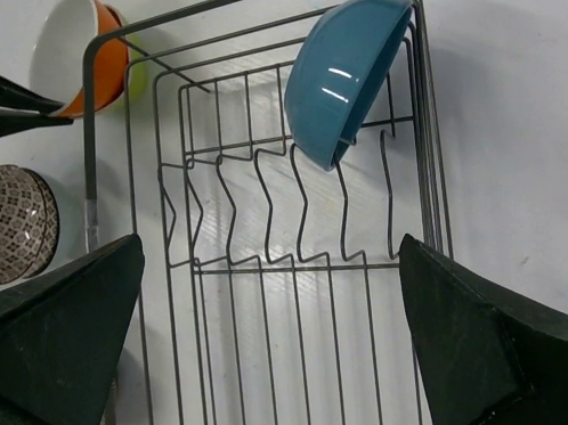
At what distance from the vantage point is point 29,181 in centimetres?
42.9

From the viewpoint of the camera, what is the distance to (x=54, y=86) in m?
0.427

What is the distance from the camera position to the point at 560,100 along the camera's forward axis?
1.017 feet

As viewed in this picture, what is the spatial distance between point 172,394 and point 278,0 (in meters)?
0.391

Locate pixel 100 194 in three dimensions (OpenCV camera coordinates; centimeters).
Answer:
(-19.7, -2.0, 48.4)

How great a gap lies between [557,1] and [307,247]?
10.32 inches

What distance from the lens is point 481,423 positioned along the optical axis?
0.283 ft

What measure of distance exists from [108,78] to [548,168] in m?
0.351

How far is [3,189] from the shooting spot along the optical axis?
17.80 inches

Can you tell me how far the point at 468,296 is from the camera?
94mm

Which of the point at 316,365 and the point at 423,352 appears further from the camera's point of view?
the point at 316,365

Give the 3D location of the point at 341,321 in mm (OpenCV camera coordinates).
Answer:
(48, 91, 379)

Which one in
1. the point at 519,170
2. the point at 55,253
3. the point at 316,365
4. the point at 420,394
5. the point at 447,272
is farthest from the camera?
the point at 55,253

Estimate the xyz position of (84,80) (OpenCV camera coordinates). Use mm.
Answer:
(-151, -101, 336)

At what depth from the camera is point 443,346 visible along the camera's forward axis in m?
0.107

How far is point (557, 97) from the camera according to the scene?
1.020 feet

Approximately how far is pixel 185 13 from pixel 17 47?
0.346 meters

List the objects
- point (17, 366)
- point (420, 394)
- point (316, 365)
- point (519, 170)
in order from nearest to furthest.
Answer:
point (17, 366)
point (519, 170)
point (420, 394)
point (316, 365)

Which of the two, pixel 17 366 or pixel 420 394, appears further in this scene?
pixel 420 394

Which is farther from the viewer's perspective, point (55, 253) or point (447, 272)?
point (55, 253)

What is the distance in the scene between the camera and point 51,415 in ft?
0.317

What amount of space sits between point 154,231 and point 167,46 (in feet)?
0.614

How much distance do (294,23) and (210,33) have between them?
0.286 ft
